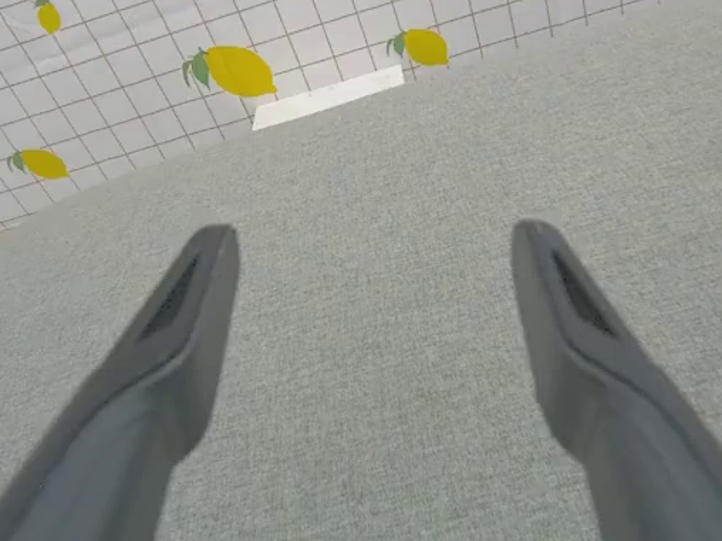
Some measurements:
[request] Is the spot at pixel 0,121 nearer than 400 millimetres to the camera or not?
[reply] No
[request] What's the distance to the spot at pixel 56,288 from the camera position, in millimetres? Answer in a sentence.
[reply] The estimated depth of the spot at pixel 56,288 from the camera is 394 millimetres.
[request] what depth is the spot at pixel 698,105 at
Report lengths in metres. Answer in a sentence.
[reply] The spot at pixel 698,105 has a depth from the camera of 0.323 metres.
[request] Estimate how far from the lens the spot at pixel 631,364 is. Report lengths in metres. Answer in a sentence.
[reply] Measured from the camera, the spot at pixel 631,364 is 0.083 metres away.
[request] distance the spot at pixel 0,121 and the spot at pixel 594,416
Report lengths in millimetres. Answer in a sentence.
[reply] The straight-line distance between the spot at pixel 0,121 and the spot at pixel 594,416 is 1087 millimetres.
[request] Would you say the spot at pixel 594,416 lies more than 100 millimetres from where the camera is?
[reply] No
